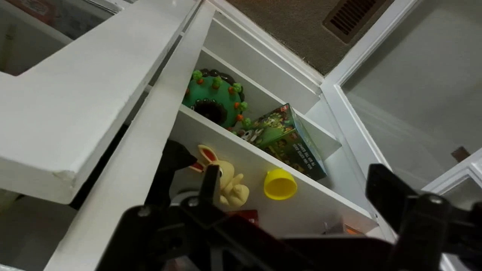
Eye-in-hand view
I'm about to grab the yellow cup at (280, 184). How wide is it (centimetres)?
roughly 6.0 centimetres
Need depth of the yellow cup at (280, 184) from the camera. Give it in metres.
roughly 0.502 metres
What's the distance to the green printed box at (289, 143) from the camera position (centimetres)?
roughly 68.0 centimetres
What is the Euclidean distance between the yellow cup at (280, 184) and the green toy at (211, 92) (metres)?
roughly 0.297 metres
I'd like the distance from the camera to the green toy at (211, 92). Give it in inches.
roughly 26.4 inches
